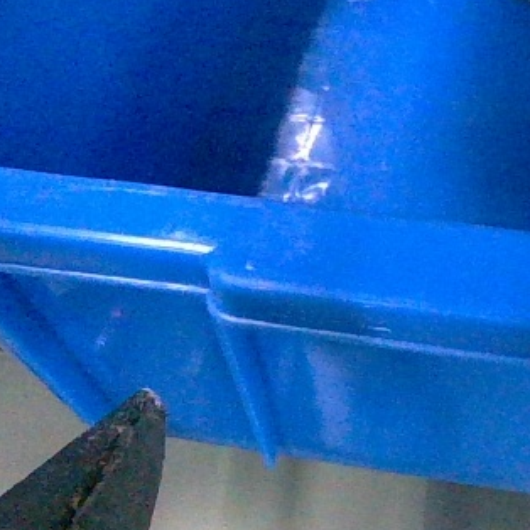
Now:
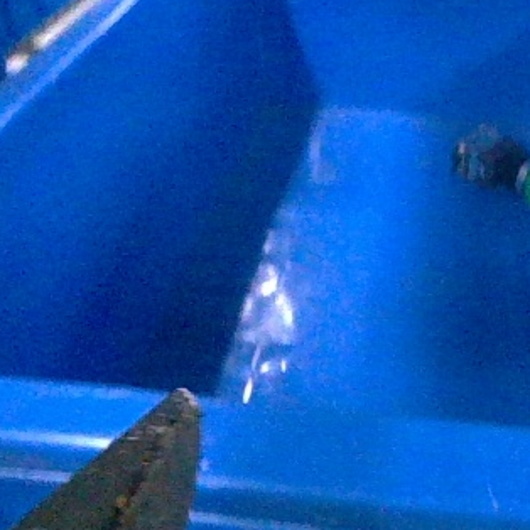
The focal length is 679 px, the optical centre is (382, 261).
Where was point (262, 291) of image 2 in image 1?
[300, 114]
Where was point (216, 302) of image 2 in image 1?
[251, 124]
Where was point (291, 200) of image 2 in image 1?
[329, 17]
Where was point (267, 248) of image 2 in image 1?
[305, 69]
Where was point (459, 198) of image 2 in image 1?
[513, 20]
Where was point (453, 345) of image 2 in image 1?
[499, 176]
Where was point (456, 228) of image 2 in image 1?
[507, 53]
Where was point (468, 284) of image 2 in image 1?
[518, 113]
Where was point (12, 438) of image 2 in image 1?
[45, 232]
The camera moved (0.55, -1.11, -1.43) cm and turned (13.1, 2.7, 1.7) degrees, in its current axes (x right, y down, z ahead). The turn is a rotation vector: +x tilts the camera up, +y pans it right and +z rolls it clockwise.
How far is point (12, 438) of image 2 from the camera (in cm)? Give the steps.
In image 1: (45, 232)
Lens distortion: small
With the camera's turn undone = (45, 232) rotated by (-13.1, -2.7, -1.7) degrees = (-1, 401)
Parallax in y = 401 − 438 = -37 px
Pixels from centre = 401 − 261 = 140 px
Depth = (focal length × move down − pixels from centre × move ahead) ÷ parallax = (679 × (-1.11) − 140 × (-1.43)) ÷ (-37) = (-753.69 − (-200.2)) ÷ (-37) = -553.49 ÷ (-37) = 15.0 cm
